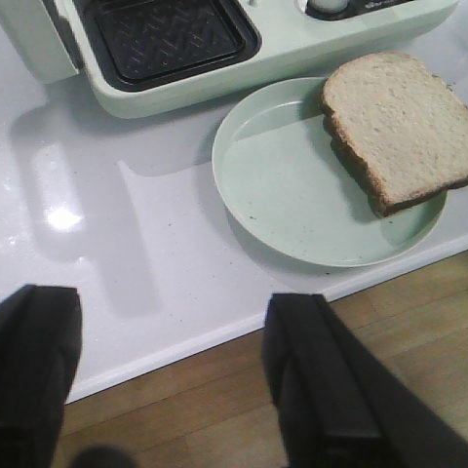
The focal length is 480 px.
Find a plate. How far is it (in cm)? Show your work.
Location: (283, 185)
Edges: (235, 105), (395, 258)
Apparent size = √((395 - 235)² + (258 - 105)²) = 221 px
Real size ≈ 18.0 cm
Depth = focal length × real size / apparent size = 480 × 18.0 / 221 = 39.1 cm
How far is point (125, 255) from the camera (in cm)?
37.6
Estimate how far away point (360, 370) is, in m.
0.085
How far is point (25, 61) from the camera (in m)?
0.321
